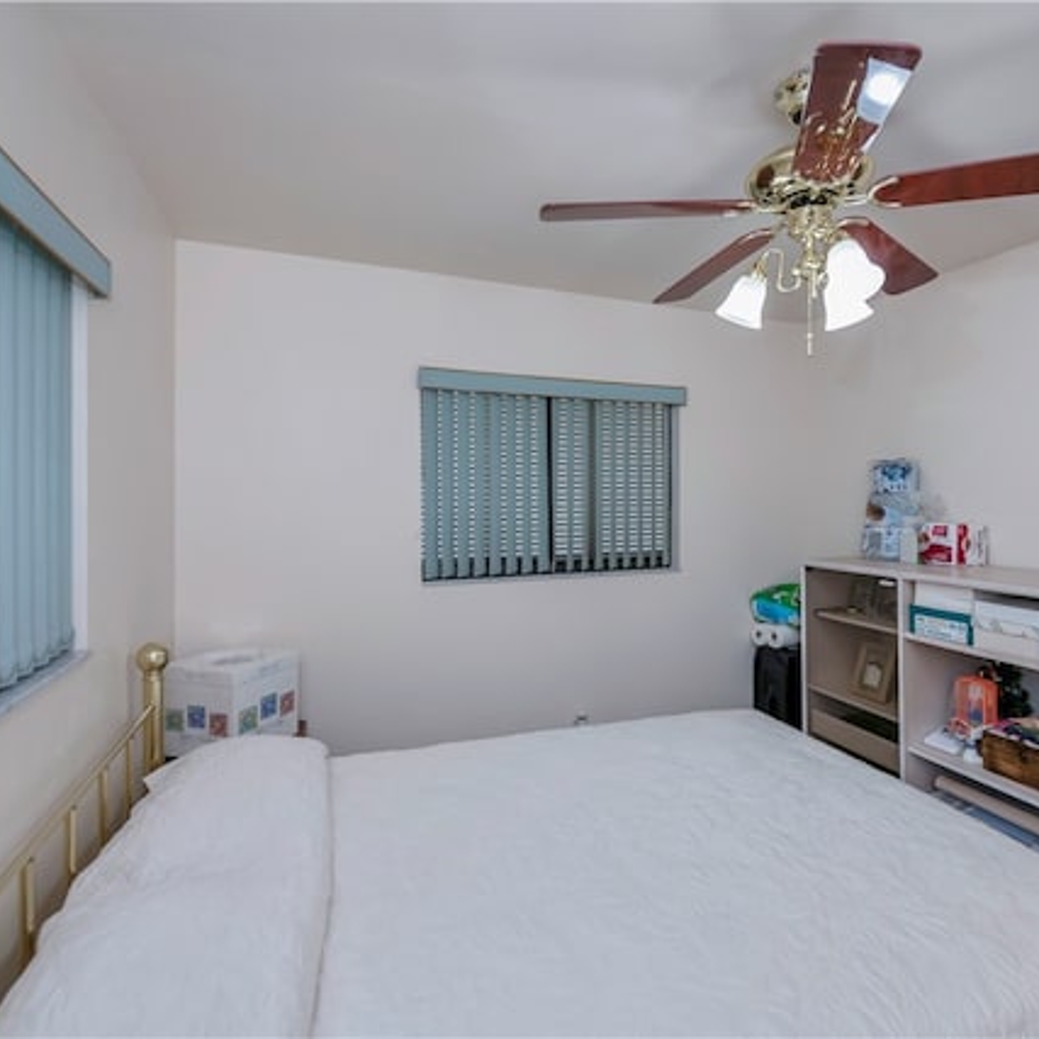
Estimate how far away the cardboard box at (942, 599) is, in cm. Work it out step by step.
Edges: (913, 593), (974, 602)
Physical size ≈ 21.9 cm
Size in pixels = sqrt((974 - 913)^2 + (602 - 593)^2) = 62 px
Focal length ≈ 620 px
Depth = focal length * physical size / size in pixels = 620 * 21.9 / 62 = 219.0 cm
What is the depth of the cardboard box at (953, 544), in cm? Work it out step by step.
Edges: (917, 544), (989, 544)
Physical size ≈ 29.1 cm
Size in pixels = 989 - 917 = 72 px
Depth = focal length * physical size / size in pixels = 620 * 29.1 / 72 = 250.6 cm
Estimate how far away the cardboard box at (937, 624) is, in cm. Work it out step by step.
Edges: (909, 620), (972, 631)
Physical size ≈ 22.9 cm
Size in pixels = sqrt((972 - 909)^2 + (631 - 620)^2) = 64 px
Depth = focal length * physical size / size in pixels = 620 * 22.9 / 64 = 221.8 cm
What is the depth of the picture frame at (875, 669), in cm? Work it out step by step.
Edges: (875, 642), (875, 702)
Physical size ≈ 26.0 cm
Size in pixels = 702 - 642 = 60 px
Depth = focal length * physical size / size in pixels = 620 * 26.0 / 60 = 268.7 cm
